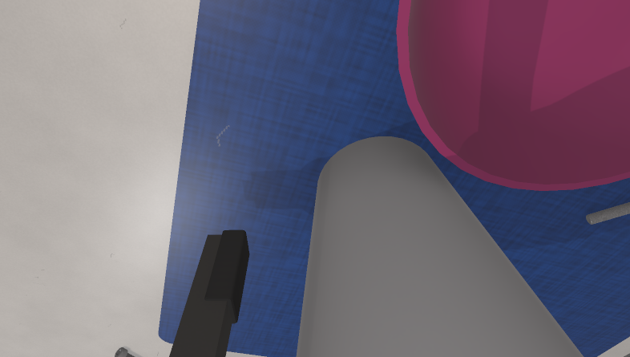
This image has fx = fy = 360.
**Between the spot at pixel (626,294) and the cup at pixel (414,277), how far is it?**
~228mm

**Identify the one closer to the camera: the spot at pixel (613,201) or the cup at pixel (414,277).**
Pretty sure it's the cup at pixel (414,277).

**What's the distance to the spot at pixel (343,95) from the camera position?**
Roughly 143mm.

**At what distance from the camera does the spot at pixel (90,135) appear?**
It's about 150mm away.

**Work out whether the spot at pixel (149,3) or the spot at pixel (5,350) is the more distant one.**
Looks like the spot at pixel (5,350).

**How much distance lies between the spot at pixel (571,273) and the spot at pixel (5,350), point to point?**
~378mm

**Distance of the spot at pixel (571,273) from camera < 400mm?**
Yes.

**Report the depth value at the spot at pixel (626,294).**
Close to 232mm.

